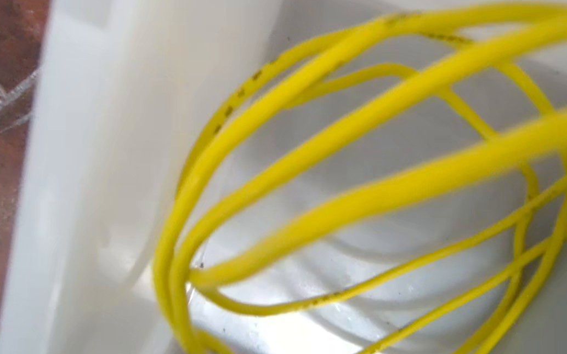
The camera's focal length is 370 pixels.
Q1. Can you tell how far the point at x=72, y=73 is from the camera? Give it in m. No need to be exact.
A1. 0.04 m.

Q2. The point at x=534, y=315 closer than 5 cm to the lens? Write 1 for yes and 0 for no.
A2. 0

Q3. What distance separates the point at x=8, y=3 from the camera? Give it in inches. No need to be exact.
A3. 5 in.

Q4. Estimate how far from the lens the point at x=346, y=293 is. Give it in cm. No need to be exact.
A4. 13 cm.

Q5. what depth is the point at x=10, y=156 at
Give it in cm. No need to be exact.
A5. 14 cm.

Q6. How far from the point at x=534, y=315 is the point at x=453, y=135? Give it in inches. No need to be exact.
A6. 2 in.

